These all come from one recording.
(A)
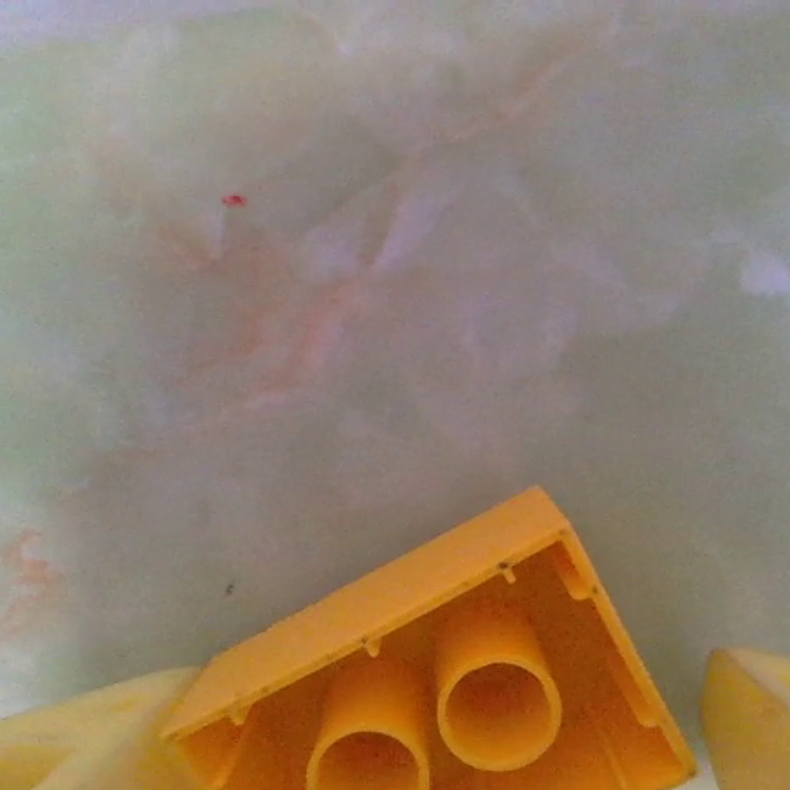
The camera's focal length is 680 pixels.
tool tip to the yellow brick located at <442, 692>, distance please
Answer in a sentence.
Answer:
The Euclidean distance from the gripper fingertips to the yellow brick located at <442, 692> is 14 mm.
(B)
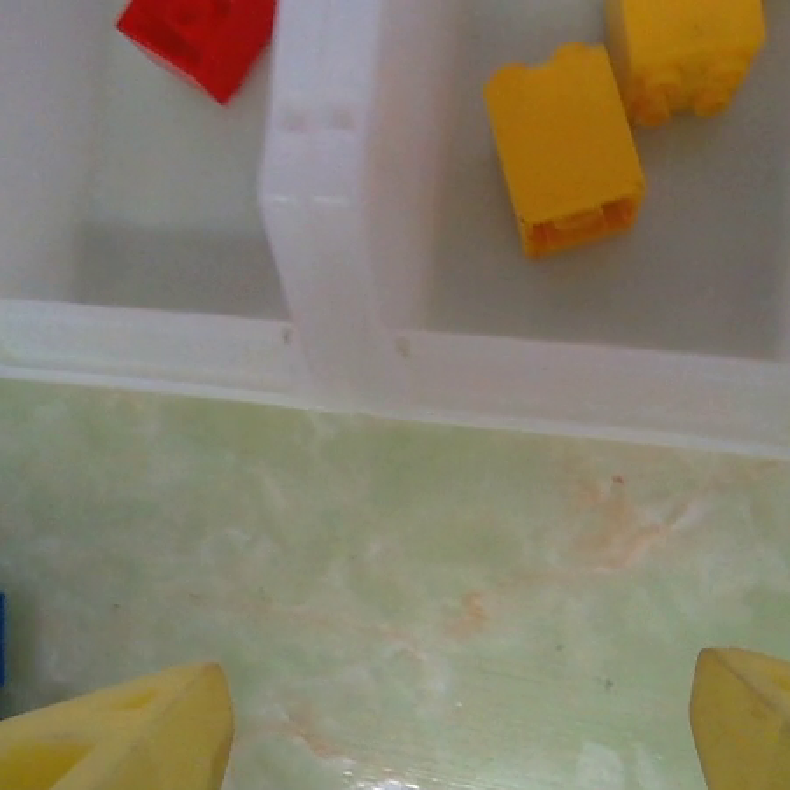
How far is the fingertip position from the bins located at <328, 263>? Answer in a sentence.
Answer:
The bins located at <328, 263> sits 89 mm from the gripper's fingertips.
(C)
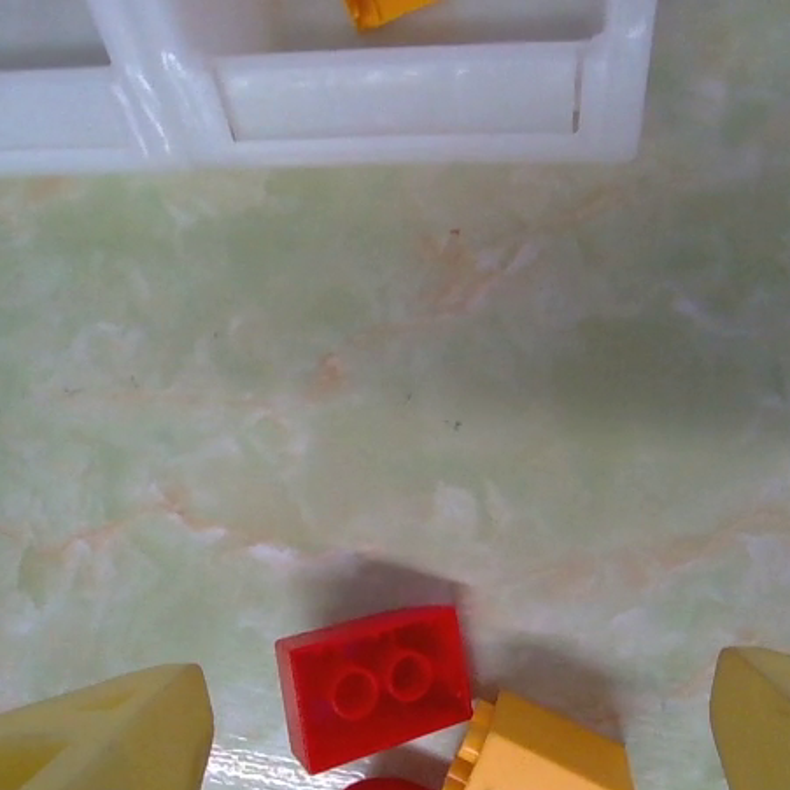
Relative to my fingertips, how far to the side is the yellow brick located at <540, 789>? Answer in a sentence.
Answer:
Lining my fingers up with the yellow brick located at <540, 789> takes a sideways move of 21 mm right.
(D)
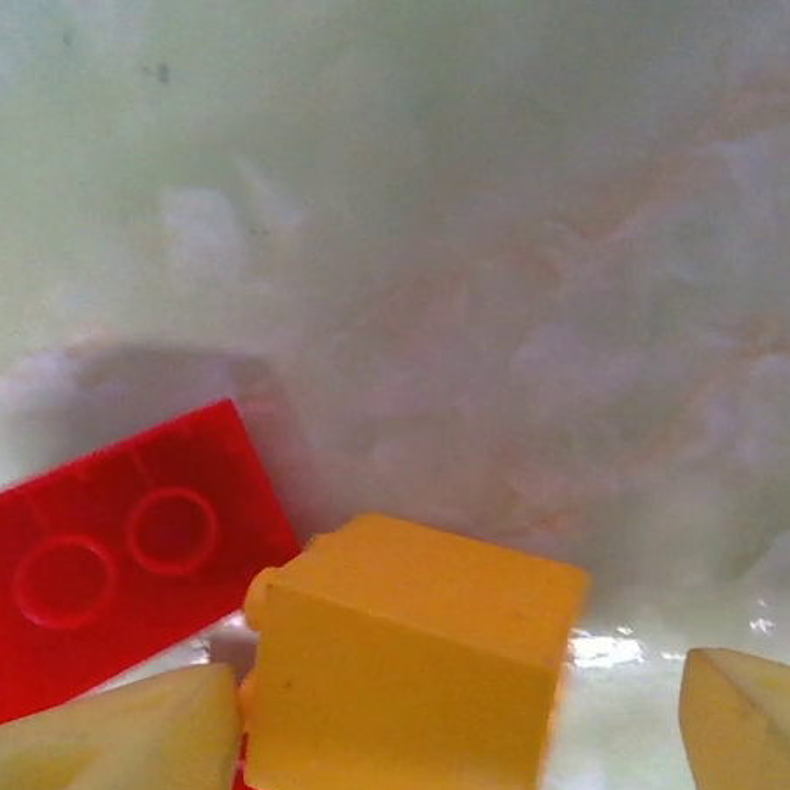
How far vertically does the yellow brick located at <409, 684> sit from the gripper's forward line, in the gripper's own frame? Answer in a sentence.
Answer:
According to the wrist camera, the yellow brick located at <409, 684> sits relative to the claw's center line at 8 mm up.
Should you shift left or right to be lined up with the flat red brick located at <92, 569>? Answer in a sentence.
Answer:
The flat red brick located at <92, 569> lies to the gripper's left.
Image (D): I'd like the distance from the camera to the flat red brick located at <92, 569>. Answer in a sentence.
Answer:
The estimated depth of the flat red brick located at <92, 569> from the camera is 100 mm.
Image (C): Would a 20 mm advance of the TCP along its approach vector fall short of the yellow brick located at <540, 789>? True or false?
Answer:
True
